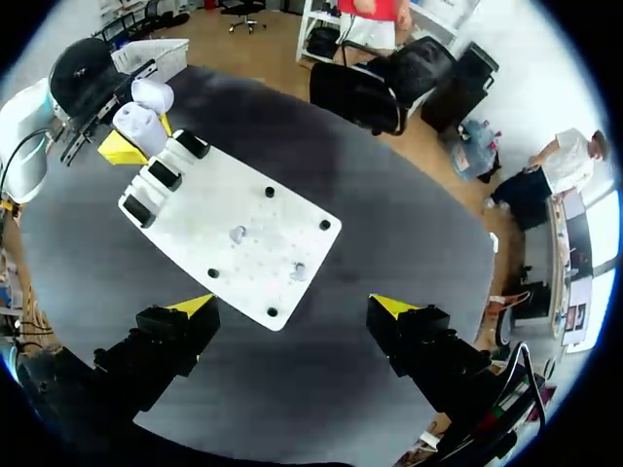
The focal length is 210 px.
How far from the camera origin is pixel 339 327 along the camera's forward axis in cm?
23.3

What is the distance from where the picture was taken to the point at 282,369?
0.681ft

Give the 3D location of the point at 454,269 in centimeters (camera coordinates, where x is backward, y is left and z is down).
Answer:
(-28.4, -27.1, 7.6)

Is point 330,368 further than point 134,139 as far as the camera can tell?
Yes

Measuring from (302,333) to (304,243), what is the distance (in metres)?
0.11

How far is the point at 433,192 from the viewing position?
32.1cm

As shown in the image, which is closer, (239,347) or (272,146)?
(239,347)

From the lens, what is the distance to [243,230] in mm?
232

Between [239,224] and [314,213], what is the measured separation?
9.5cm

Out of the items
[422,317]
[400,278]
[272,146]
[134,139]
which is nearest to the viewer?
[422,317]

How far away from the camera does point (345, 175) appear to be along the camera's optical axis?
295mm

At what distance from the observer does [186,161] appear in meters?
0.26

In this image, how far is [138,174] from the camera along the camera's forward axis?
23.9cm

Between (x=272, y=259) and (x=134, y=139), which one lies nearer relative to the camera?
(x=134, y=139)

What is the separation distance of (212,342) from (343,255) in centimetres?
19.9

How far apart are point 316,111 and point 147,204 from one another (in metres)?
0.32

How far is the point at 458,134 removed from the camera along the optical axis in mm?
1261

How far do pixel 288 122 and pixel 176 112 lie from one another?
0.21m

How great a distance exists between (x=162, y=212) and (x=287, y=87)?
1.59m

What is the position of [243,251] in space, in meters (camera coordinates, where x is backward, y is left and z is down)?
(-0.237, 0.067, 0.029)

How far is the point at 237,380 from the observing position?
194mm

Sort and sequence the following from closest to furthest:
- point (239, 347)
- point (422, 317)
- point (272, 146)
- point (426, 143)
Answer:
point (422, 317)
point (239, 347)
point (272, 146)
point (426, 143)

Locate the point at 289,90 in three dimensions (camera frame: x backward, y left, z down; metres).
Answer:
(-1.362, 0.083, -1.066)
